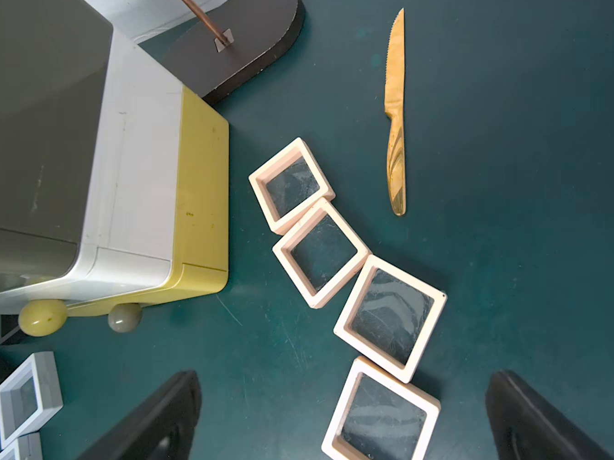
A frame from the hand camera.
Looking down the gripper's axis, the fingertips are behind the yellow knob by 12.2 cm.
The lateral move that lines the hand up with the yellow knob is 23.4 cm left.
